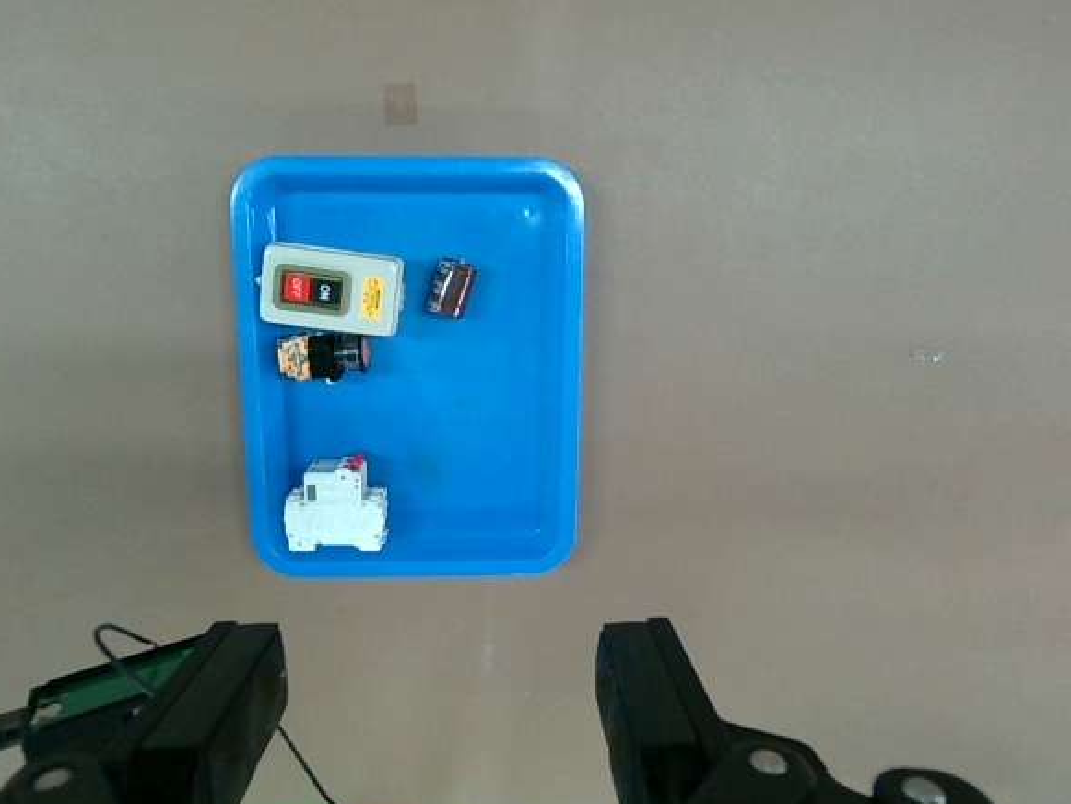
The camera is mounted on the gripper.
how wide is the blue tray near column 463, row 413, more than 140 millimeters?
yes
